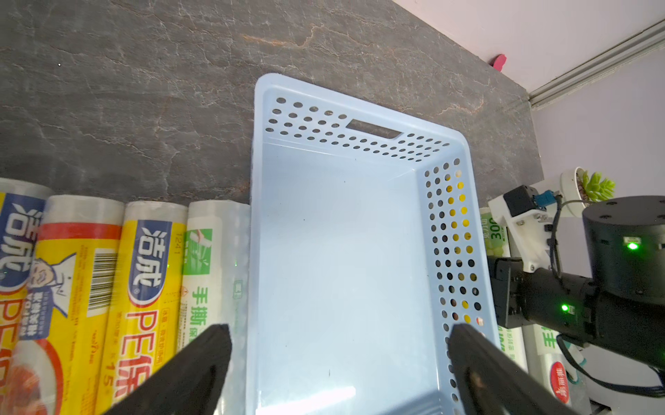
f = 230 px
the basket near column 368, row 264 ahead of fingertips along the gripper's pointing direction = 16.0cm
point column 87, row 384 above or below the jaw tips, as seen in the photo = Below
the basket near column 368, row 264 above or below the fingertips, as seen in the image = Above
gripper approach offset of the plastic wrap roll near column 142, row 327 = 3.8cm
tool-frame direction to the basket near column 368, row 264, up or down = Down
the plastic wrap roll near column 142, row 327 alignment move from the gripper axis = Left 12.5cm, down 4.7cm
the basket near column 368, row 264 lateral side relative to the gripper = Right
